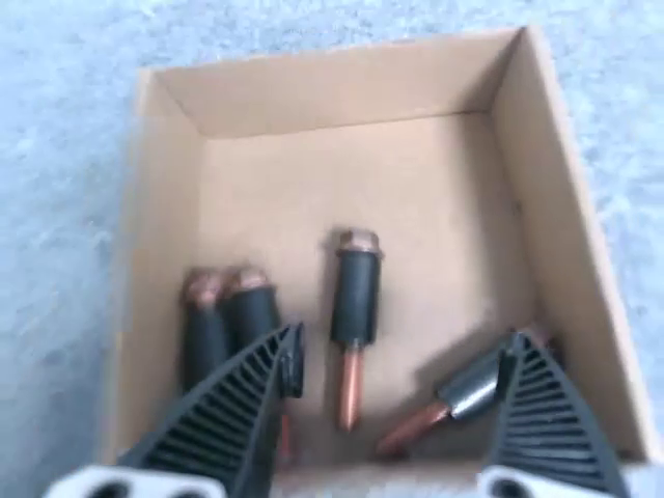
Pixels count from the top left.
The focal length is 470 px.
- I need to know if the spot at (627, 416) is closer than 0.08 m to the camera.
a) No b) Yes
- a
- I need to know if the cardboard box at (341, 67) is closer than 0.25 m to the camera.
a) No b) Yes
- b
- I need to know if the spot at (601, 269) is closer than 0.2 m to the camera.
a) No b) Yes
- b
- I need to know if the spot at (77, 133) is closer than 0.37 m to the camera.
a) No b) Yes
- b
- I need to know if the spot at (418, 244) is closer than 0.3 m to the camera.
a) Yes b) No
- a
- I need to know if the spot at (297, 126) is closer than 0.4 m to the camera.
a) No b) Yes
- b
